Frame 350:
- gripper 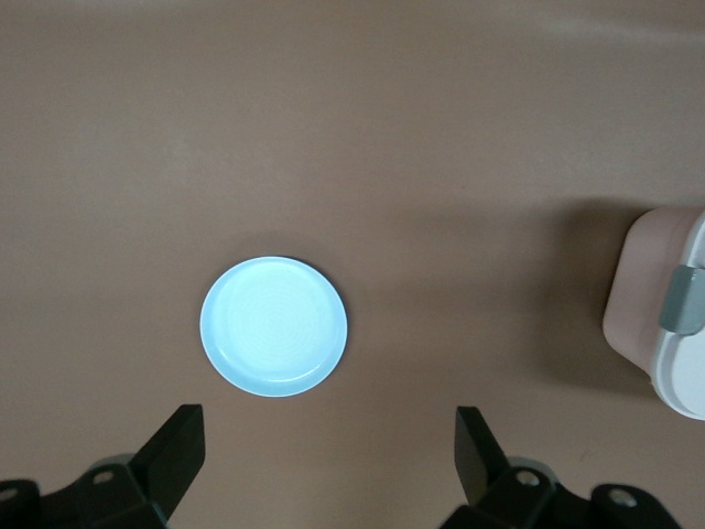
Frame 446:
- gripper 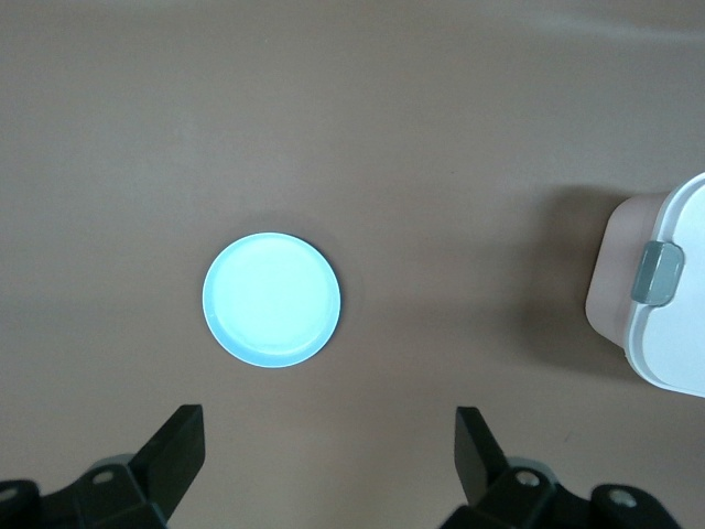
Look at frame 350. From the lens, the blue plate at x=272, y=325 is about 22 inches away.
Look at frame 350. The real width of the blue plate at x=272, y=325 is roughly 7 inches.
